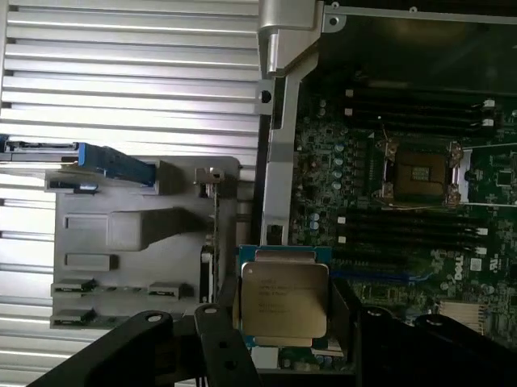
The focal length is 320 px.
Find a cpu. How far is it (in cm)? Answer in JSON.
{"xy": [284, 301], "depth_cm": 13.8}
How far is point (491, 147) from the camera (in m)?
0.349
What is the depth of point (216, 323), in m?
0.095
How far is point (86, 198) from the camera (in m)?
0.376
